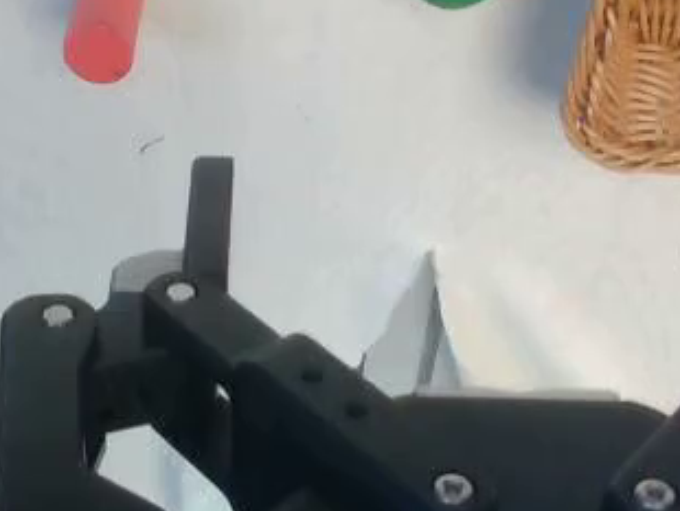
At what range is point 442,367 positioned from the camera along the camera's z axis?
2.500 ft

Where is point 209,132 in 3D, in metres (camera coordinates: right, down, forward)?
(-0.064, -0.060, 0.657)

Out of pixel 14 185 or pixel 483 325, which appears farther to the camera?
pixel 483 325

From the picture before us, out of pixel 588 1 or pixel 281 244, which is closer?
pixel 588 1

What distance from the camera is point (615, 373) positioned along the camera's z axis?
768mm

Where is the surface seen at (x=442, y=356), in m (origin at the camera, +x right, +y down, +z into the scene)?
(0.058, 0.057, 0.757)

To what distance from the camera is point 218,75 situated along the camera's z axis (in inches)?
24.95

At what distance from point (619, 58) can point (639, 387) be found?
0.817ft

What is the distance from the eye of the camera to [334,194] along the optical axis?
682mm

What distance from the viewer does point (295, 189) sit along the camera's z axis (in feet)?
2.232

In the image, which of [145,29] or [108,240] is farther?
[108,240]

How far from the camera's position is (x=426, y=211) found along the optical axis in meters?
0.689

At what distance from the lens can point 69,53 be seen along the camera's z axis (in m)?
0.553

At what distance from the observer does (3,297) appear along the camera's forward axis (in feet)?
2.415

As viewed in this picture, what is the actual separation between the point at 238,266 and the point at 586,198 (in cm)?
18.4

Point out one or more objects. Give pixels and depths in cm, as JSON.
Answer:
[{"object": "red cylinder", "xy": [104, 16], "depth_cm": 55.0}]

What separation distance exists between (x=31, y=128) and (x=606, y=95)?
0.275 metres

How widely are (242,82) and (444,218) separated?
0.425ft
